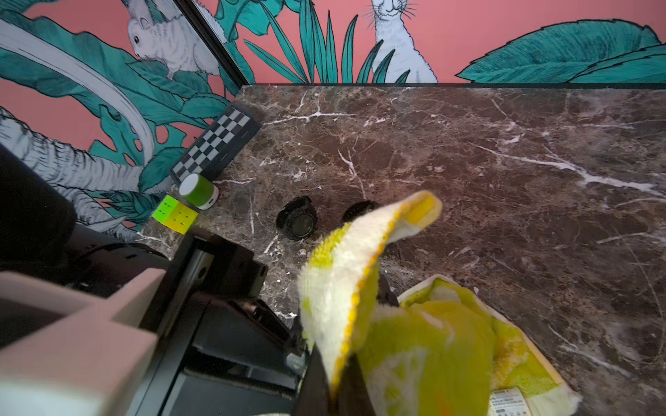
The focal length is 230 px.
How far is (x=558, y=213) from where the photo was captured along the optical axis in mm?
287

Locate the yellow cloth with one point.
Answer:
[413,342]

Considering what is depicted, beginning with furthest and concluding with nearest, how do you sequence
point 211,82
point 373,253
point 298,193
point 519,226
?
point 211,82, point 298,193, point 519,226, point 373,253

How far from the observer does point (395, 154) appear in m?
0.415

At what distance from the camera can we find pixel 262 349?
0.106 meters

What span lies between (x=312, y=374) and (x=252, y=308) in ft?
0.266

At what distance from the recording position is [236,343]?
0.347 ft

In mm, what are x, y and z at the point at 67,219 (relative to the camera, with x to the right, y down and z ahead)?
(-132, 2, 117)

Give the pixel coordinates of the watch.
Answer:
(298, 224)

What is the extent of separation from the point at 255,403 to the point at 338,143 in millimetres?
437

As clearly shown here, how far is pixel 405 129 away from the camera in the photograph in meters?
0.429

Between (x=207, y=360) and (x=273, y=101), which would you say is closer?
(x=207, y=360)

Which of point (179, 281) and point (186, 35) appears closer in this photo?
point (179, 281)

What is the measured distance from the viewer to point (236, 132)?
572mm

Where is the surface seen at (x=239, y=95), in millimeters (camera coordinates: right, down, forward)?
(-283, -347, 730)

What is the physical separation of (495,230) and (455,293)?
3.87 inches

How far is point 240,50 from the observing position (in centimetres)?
66.5

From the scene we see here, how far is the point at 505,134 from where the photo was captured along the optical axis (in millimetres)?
354

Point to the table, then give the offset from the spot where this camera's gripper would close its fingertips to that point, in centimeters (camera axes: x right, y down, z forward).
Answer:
(504, 180), offset (24.5, -9.4, 23.2)

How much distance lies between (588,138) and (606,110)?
5.0cm
